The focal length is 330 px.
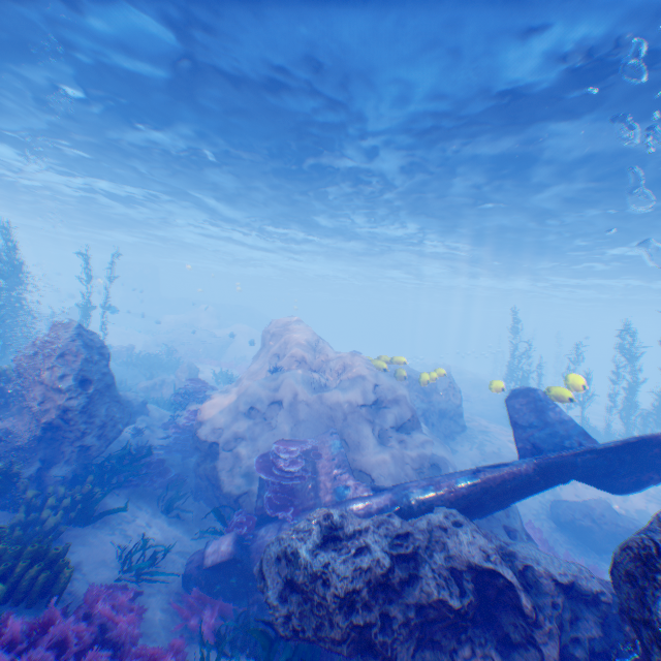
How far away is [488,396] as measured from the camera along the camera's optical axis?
27.5m

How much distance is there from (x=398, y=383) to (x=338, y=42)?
10054 millimetres

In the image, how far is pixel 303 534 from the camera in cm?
514

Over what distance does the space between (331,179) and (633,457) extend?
15.5 m

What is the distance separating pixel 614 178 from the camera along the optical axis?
13406mm

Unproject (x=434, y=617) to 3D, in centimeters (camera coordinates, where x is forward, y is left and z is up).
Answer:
(451, -142, -391)

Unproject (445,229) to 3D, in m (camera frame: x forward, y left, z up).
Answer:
(22.45, -7.82, 6.84)

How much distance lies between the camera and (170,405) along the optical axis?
1630cm

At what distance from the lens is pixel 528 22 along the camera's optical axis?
24.1ft

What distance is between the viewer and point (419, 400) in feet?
53.6

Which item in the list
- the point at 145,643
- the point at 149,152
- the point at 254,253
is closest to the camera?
the point at 145,643

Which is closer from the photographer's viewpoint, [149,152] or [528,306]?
[149,152]

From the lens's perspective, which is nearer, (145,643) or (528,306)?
(145,643)

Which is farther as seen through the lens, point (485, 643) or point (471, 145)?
point (471, 145)

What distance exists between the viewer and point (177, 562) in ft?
26.5

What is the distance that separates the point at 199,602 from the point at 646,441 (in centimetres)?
964

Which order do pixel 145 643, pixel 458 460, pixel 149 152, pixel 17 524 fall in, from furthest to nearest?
pixel 149 152, pixel 458 460, pixel 17 524, pixel 145 643

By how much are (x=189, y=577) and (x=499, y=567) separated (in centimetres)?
672

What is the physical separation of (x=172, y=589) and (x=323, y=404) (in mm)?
5848

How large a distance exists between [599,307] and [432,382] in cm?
5005

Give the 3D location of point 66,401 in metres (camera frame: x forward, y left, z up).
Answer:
(8.72, 6.96, -1.87)

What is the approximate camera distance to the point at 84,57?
10062 mm

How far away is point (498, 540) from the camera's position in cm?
533
